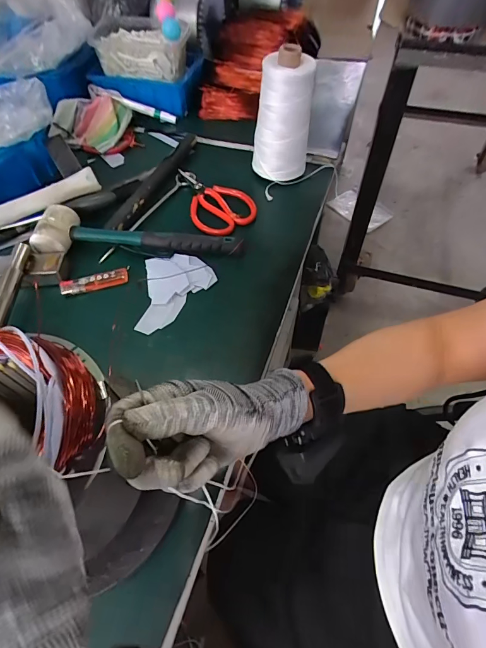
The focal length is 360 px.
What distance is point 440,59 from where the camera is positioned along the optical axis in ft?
2.347

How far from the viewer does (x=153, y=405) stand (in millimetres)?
218

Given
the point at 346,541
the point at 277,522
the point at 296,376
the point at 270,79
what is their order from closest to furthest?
the point at 296,376, the point at 346,541, the point at 270,79, the point at 277,522

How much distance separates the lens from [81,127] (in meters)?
0.649

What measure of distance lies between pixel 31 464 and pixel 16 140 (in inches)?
20.66

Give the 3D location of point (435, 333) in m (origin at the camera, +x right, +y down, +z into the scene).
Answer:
(0.182, 0.009, 0.339)

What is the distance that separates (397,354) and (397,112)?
2.296 ft

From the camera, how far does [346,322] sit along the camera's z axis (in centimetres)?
138.7

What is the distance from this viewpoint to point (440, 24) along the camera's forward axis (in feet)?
2.388

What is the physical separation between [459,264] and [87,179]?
130.4cm

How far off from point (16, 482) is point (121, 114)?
0.668 meters

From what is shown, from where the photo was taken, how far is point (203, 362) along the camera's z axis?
42.3 centimetres

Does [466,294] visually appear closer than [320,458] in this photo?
No

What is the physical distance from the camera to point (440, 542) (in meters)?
0.242

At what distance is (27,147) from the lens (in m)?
0.542

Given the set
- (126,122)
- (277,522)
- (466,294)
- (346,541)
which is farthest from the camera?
(466,294)

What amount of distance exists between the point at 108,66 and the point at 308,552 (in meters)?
0.841

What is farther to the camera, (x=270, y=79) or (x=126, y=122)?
(x=126, y=122)

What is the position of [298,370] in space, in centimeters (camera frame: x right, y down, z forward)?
(4.7, 3.9, 30.5)

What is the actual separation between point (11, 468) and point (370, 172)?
994mm

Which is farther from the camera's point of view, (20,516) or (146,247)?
(146,247)

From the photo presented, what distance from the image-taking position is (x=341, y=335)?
4.584 ft

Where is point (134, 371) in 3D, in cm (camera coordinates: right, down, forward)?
(-12.7, 5.5, 42.1)
